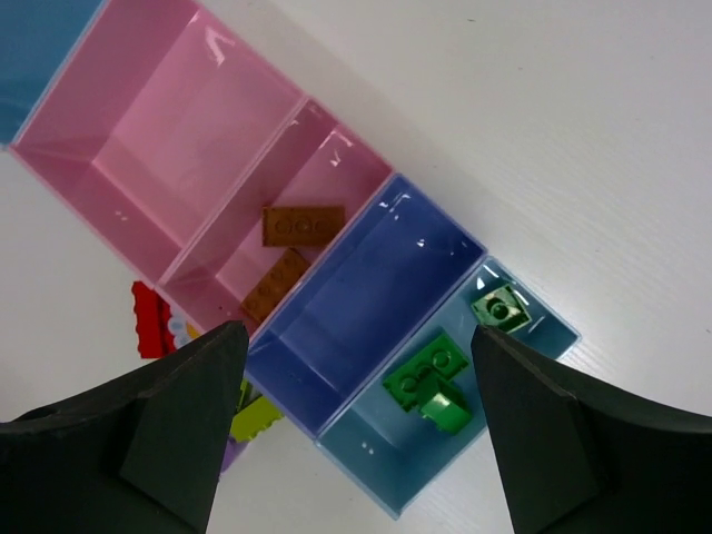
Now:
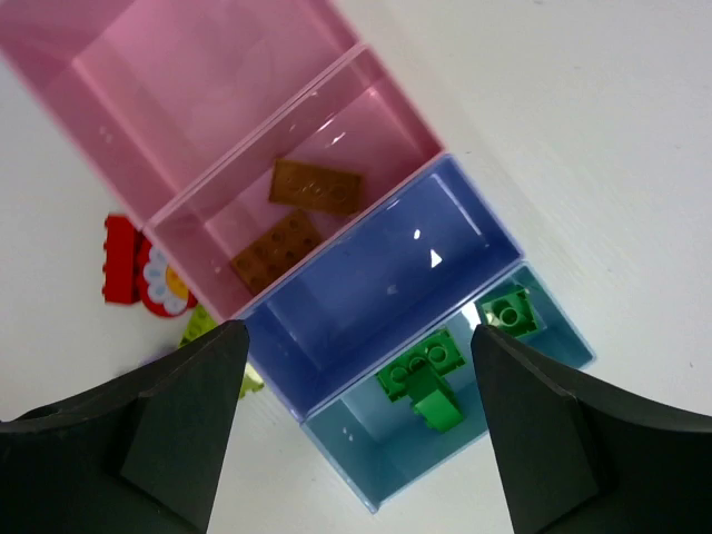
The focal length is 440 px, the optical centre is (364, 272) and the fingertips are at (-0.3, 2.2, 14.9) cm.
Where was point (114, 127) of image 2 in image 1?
[129, 209]
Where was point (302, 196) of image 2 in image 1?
[291, 236]
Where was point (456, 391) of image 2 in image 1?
[465, 393]
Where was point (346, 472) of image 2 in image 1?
[365, 483]
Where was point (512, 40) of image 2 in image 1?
[451, 59]
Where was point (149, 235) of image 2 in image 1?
[160, 292]
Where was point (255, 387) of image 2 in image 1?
[277, 418]
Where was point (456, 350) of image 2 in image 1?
[458, 353]
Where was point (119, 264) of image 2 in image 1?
[148, 323]
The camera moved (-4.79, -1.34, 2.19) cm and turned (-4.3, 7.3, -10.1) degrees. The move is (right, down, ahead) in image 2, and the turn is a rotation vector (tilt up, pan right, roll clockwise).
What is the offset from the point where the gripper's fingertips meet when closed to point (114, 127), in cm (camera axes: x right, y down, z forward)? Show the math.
Match in image 1: (129, 209)
Lens distortion: small
With the camera's turn undone = (129, 209) rotated by (4.3, -7.3, 10.1) degrees = (66, 119)
Shift in x = 66 − 114 = -48 px
Pixels from centre = 66 − 364 = -298 px
Depth = (focal length × move right − pixels from centre × move ahead) ÷ shift = (440 × (-4.79) − (-298) × 2.19) ÷ (-48) = (-2107.6 − (-652.62)) ÷ (-48) = -1454.98 ÷ (-48) = 30.3 cm
Right of the camera ≈ -17.4 cm
Down from the camera ≈ -10.2 cm
Offset = (right, down, depth) − fingertips = (-17.4, -10.2, 30.3) − (-0.3, 2.2, 14.9) = (-17.1, -12.4, 15.4) cm
Would closing now pinch that exact spot? no
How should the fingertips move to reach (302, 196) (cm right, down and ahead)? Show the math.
Match in image 1: (291, 236)
Lens distortion: small
With the camera's turn undone = (291, 236) rotated by (4.3, -7.3, 10.1) degrees = (242, 183)
Shift in x = 242 − 302 = -60 px
Pixels from centre = 242 − 364 = -122 px
Depth = (focal length × move right − pixels from centre × move ahead) ÷ shift = (440 × (-4.79) − (-122) × 2.19) ÷ (-60) = (-2107.6 − (-267.18)) ÷ (-60) = -1840.42 ÷ (-60) = 30.7 cm
Right of the camera = (x − centre x) × depth ÷ focal length = (302 − 364) × 30.7 ÷ 440 = -4.3 cm
Down from the camera = (y − centre y) × depth ÷ focal length = (196 − 272) × 30.7 ÷ 440 = -5.3 cm
Offset = (right, down, depth) − fingertips = (-4.3, -5.3, 30.7) − (-0.3, 2.2, 14.9) = (-4.0, -7.5, 15.8) cm
Would closing now pinch that exact spot? no
